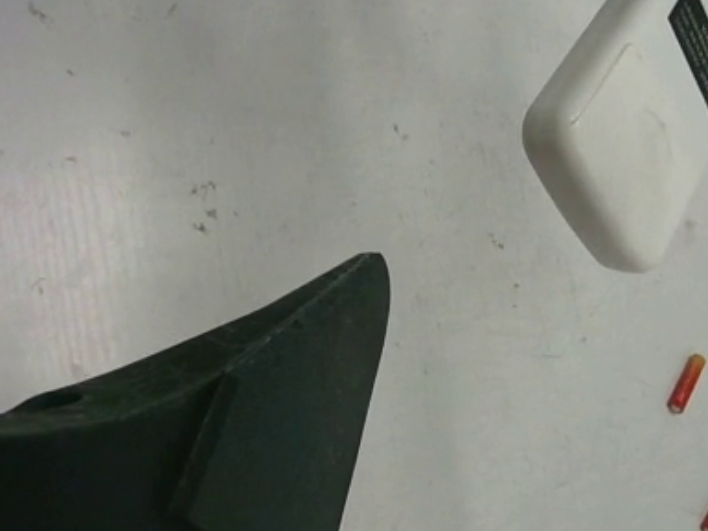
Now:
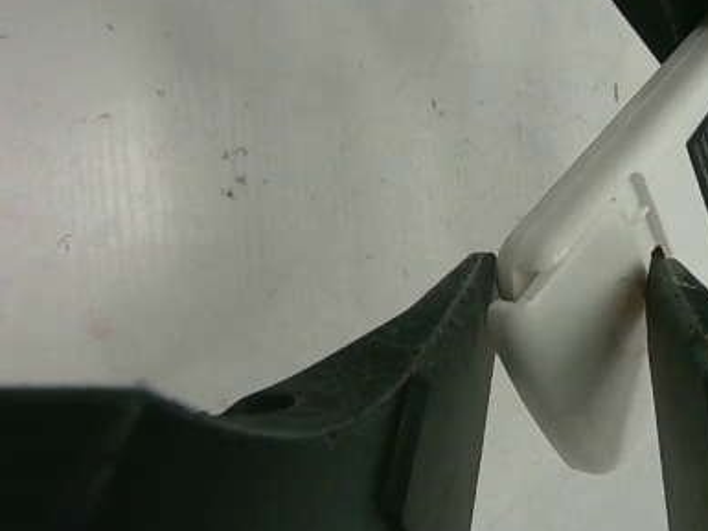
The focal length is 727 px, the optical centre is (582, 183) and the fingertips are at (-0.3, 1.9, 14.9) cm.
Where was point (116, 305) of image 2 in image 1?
[94, 344]
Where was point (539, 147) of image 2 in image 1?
[503, 164]
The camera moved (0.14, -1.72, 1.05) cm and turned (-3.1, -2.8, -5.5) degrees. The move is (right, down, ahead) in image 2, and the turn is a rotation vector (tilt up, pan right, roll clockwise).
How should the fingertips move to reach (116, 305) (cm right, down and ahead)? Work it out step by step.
In image 1: (94, 344)
Lens distortion: small
With the camera's turn undone = (94, 344) rotated by (3.1, 2.8, 5.5) degrees = (137, 255)
Disparity in y = 255 - 305 = -50 px
Pixels from centre = 255 - 183 = 72 px
Depth = (focal length * move down - pixels from centre * move ahead) / disparity = (727 * (-1.72) - 72 * 1.05) / (-50) = (-1250.44 - 75.6) / (-50) = -1326.04 / (-50) = 26.5 cm
Right of the camera: about -17.2 cm
Down from the camera: about 4.6 cm
From the fingertips = (right, down, depth) - fingertips = (-17.2, 4.6, 26.5) - (-0.3, 1.9, 14.9) = (-16.9, 2.7, 11.6) cm
Would closing now pinch that exact spot? no
